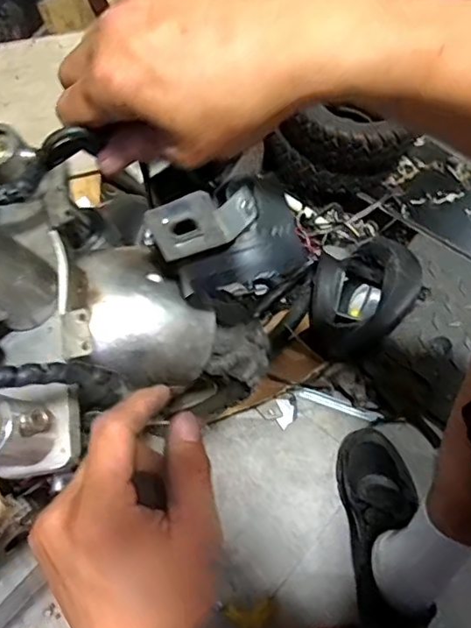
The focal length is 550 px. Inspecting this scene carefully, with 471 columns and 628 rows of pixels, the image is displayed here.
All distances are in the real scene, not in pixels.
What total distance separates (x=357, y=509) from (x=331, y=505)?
0.081 metres

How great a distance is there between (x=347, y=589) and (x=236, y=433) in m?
0.271

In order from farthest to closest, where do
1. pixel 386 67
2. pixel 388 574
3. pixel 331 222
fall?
1. pixel 331 222
2. pixel 388 574
3. pixel 386 67

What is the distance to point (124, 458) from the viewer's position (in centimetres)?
27.5

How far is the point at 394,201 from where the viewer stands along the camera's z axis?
1.033 metres

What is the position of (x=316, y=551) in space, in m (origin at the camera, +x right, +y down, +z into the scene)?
(0.118, 0.347, 0.827)

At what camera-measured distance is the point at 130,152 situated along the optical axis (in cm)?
31.2

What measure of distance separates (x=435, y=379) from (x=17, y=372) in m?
0.812

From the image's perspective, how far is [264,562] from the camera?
825 mm

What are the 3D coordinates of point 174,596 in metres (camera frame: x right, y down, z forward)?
(-0.029, 0.134, 0.265)

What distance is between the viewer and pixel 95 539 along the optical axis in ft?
0.841

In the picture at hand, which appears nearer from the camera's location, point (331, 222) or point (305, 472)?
point (305, 472)

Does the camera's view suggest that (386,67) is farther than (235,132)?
No

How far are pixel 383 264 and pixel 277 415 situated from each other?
0.308 m

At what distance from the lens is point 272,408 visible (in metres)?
0.924

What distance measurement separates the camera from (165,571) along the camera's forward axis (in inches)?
10.43

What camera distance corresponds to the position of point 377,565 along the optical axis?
2.396 ft

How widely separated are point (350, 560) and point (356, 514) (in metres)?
0.083

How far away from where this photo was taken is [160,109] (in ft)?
0.855

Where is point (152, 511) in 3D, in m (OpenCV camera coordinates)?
(-0.042, 0.101, 0.283)

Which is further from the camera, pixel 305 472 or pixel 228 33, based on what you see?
pixel 305 472

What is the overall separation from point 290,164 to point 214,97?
0.804 metres

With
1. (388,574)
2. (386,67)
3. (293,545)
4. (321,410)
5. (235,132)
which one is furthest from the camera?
(321,410)
